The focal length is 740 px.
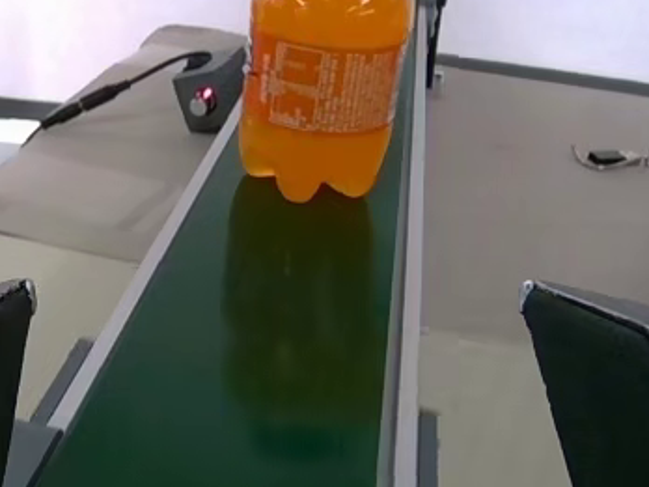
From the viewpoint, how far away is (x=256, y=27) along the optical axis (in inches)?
9.61

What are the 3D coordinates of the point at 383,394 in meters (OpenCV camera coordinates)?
(0.015, 0.039, 0.190)

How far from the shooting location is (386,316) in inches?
8.54

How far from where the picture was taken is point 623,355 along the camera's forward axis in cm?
8.4

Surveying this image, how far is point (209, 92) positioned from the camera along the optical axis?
18.86 inches

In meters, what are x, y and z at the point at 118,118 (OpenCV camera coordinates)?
(-0.158, -0.096, 0.552)

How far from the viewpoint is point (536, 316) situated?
4.12 inches

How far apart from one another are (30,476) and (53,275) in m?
0.229

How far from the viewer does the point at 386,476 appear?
0.548ft

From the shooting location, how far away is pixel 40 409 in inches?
6.80

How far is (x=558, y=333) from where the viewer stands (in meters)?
0.099

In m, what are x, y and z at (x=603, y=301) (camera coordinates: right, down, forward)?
(0.033, 0.007, 0.094)

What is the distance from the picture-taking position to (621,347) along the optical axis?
85 millimetres

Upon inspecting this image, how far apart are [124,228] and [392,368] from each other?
24.9cm

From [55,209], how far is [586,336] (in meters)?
0.380

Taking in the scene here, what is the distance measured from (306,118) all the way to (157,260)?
0.221ft

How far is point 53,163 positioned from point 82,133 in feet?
0.177
